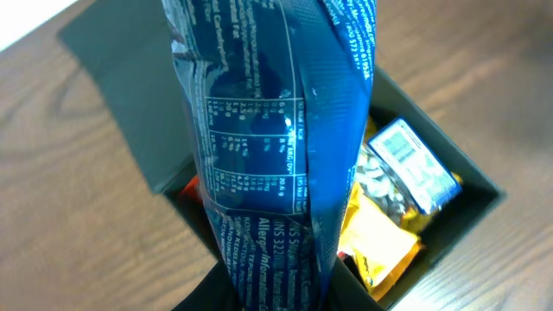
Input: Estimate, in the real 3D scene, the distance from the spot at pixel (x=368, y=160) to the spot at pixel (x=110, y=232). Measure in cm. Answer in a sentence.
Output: Taking depth into account, the spot at pixel (x=368, y=160) and the spot at pixel (x=110, y=232) are 26.4 centimeters apart.
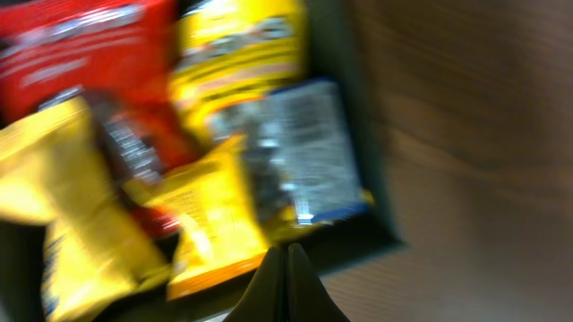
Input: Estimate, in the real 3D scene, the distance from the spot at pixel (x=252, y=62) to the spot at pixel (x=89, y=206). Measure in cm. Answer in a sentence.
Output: Taking depth into account, the spot at pixel (x=252, y=62) and the spot at pixel (x=89, y=206) are 11.7 centimeters apart.
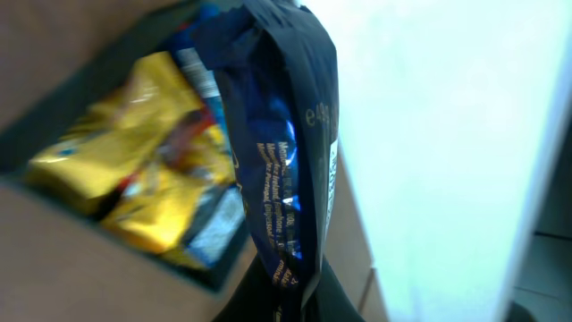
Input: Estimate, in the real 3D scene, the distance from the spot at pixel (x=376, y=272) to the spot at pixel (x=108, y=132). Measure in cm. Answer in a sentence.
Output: Taking depth into account, the spot at pixel (x=376, y=272) and the spot at pixel (x=108, y=132) are 104.4 centimeters apart.
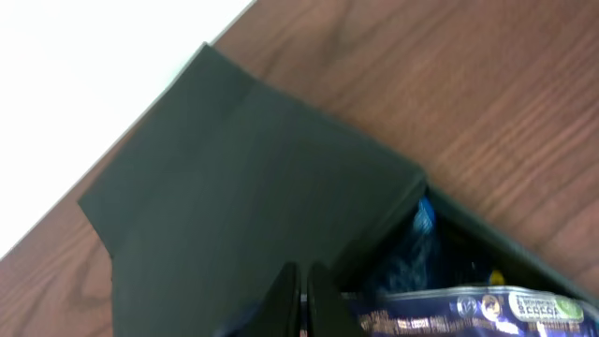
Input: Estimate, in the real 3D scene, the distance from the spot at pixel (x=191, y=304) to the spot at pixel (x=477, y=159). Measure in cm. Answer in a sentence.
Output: Taking depth into account, the spot at pixel (x=191, y=304) and the spot at pixel (x=477, y=159) are 19.5 centimeters apart.
